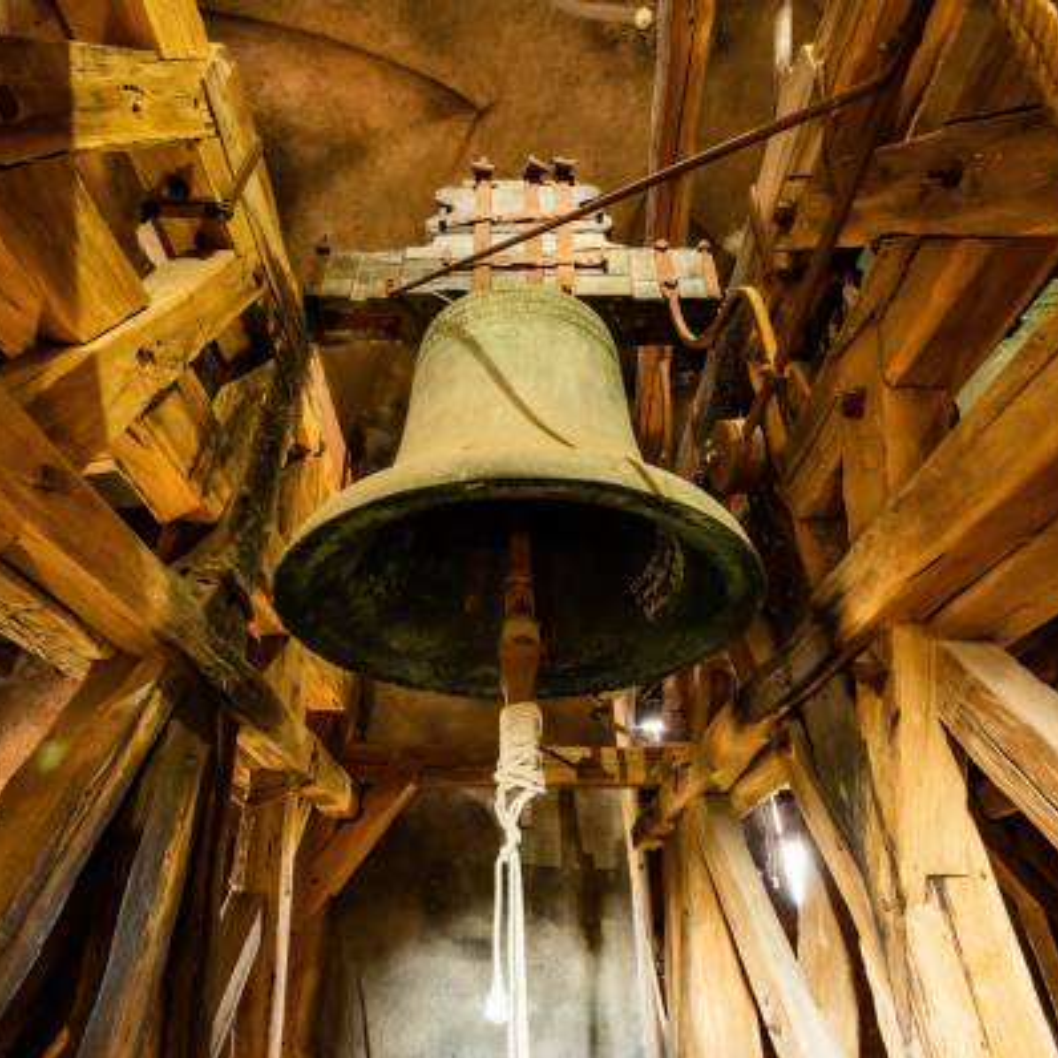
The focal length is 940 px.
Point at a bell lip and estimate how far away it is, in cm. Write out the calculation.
Location: (530, 482)
Opposite edges: (285, 551), (748, 540)
Apparent size = √((748 - 285)² + (551 - 540)²) = 463 px
Physical size ≈ 92.9 cm
Depth = focal length × physical size / apparent size = 940 × 92.9 / 463 = 188.6 cm
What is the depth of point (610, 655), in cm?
246.7
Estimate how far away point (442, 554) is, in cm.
262.5
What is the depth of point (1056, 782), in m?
1.645
